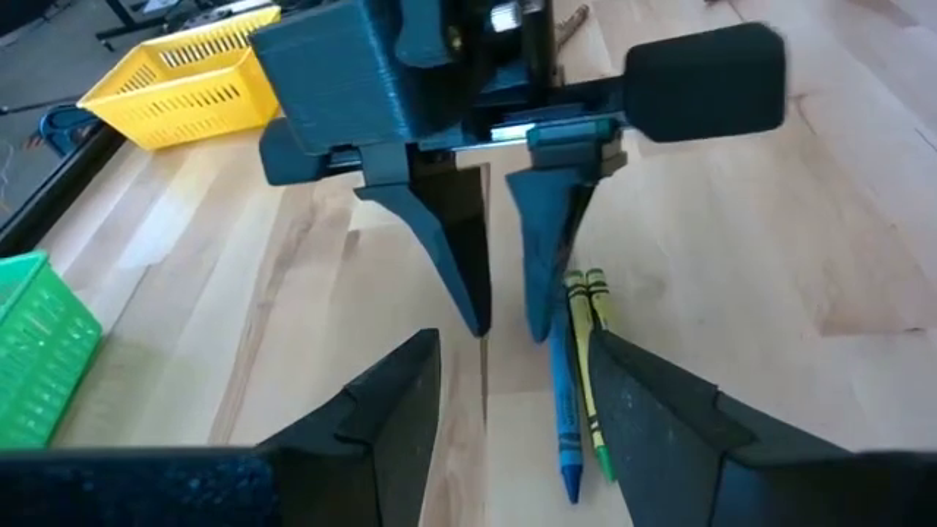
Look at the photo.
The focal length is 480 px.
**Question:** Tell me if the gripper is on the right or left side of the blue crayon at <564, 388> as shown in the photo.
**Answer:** left

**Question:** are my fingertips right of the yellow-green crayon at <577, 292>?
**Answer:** Nope.

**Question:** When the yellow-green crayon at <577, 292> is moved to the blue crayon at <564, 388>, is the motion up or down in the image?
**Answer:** down

